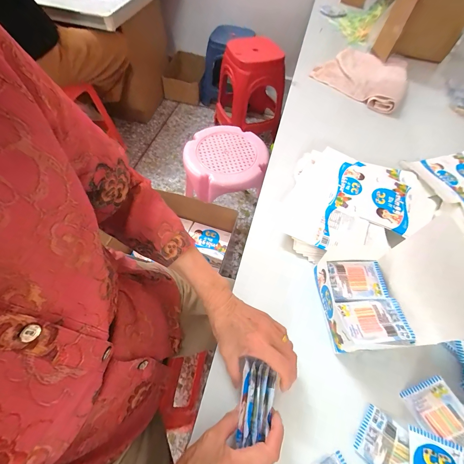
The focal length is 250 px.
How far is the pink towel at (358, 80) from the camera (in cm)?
81.0
